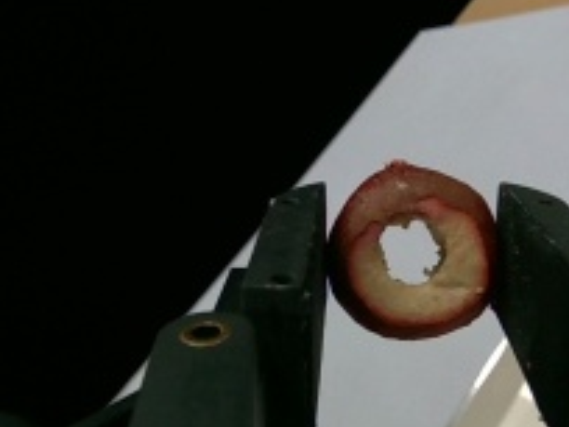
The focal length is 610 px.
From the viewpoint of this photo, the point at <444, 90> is 48.3cm away.
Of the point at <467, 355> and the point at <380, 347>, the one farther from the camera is the point at <380, 347>.
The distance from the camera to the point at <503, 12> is 52.0cm.
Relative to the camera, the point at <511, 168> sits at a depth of 35.8cm.
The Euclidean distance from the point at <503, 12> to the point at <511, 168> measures 23.1cm.
